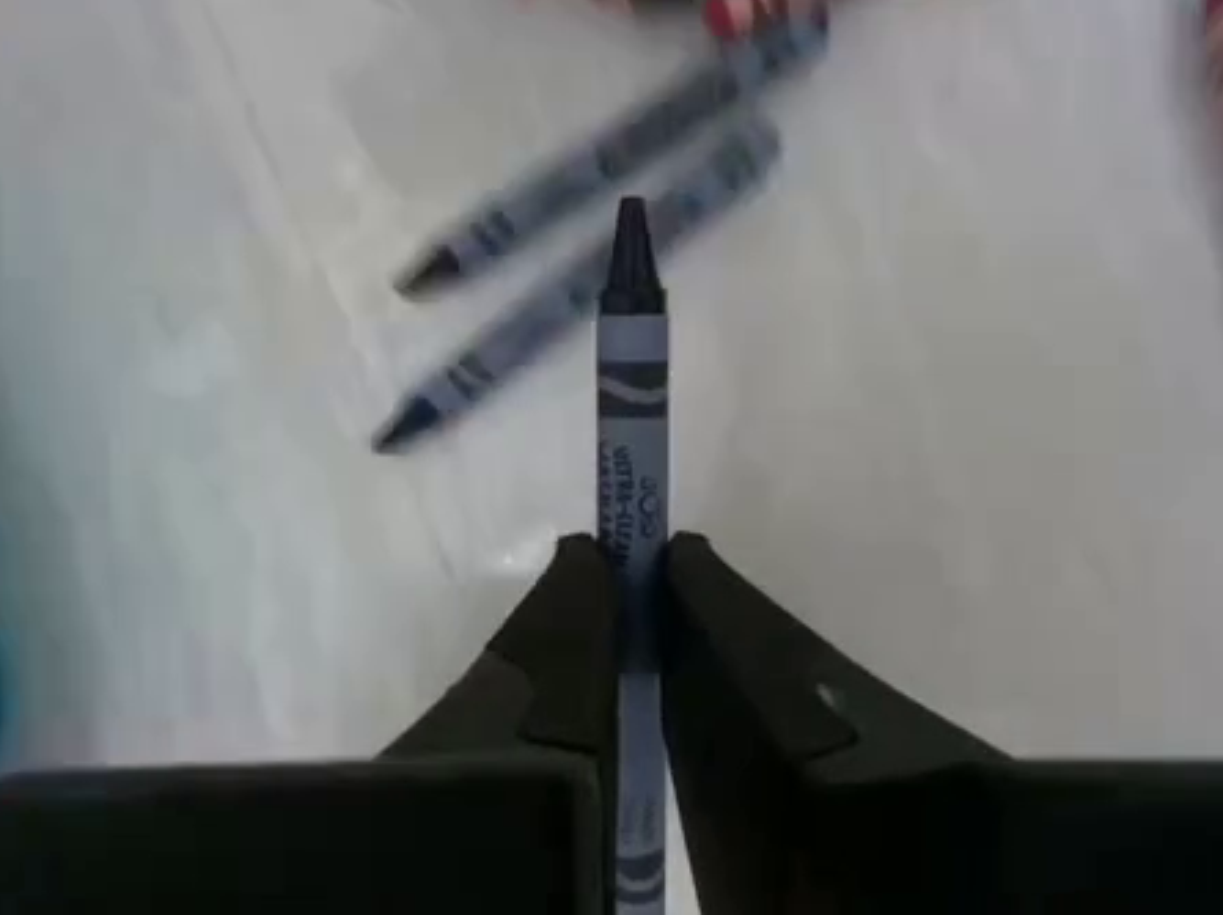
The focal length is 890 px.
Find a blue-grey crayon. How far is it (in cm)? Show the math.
Position in the image: (770, 59)
Endpoints: (402, 287), (824, 20)
Apparent size = √((824 − 402)² + (287 − 20)²) = 499 px
Physical size ≈ 10.1 cm
Distance = focal length × physical size ÷ apparent size = 890 × 10.1 ÷ 499 = 18.0 cm
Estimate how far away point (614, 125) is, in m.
0.184
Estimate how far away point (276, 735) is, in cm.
18.0
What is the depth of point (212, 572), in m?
0.187
